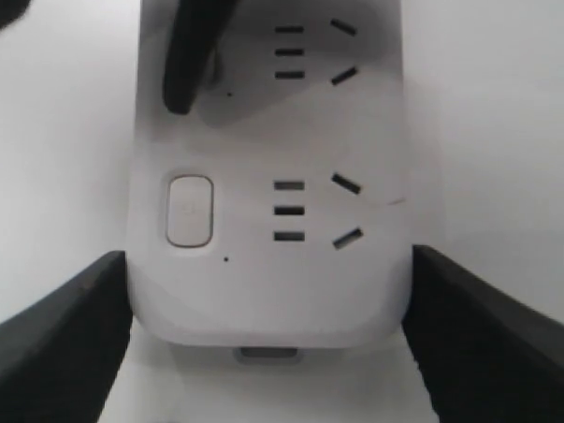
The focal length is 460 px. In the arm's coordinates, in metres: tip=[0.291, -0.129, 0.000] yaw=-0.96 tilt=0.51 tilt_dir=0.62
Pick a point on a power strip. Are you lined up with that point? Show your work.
Power strip: at (265, 298)
Spot straight below the gripper: (269, 300)
Error right in the picture ≈ -0.001 m
Error up in the picture ≈ 0.002 m
Picture right, in the arm's axes = (cos(yaw), sin(yaw)) = (cos(-0.96), sin(-0.96)) = (0.574, -0.819)
Picture up, in the arm's axes = (-sin(yaw), cos(yaw)) = (0.819, 0.574)
Move = error right * picture right + error up * picture up = -0.001 * (0.574, -0.819) + 0.002 * (0.819, 0.574) = (0.001, 0.002) m
Target = tip + move = (0.291, -0.129) + (0.001, 0.002) = (0.292, -0.127) m
Length of the move = sqrt(0.001^2 + 0.002^2) = 0.002 m
Lined up (within 0.02 m)? 0.002 < 0.02, so yes
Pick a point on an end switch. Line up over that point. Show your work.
End switch: at (190, 211)
Spot straight below the gripper: (269, 300)
Error right in the picture ≈ -0.020 m
Error up in the picture ≈ 0.022 m
Picture right, in the arm's axes = (cos(yaw), sin(yaw)) = (cos(-0.96), sin(-0.96)) = (0.574, -0.819)
Picture up, in the arm's axes = (-sin(yaw), cos(yaw)) = (0.819, 0.574)
Move = error right * picture right + error up * picture up = -0.020 * (0.574, -0.819) + 0.022 * (0.819, 0.574) = (0.007, 0.029) m
Target = tip + move = (0.291, -0.129) + (0.007, 0.029) = (0.298, -0.100) m
Length of the move = sqrt(0.007^2 + 0.029^2) = 0.030 m
Lined up already (within 0.02 m)? 0.030 >= 0.02, so no
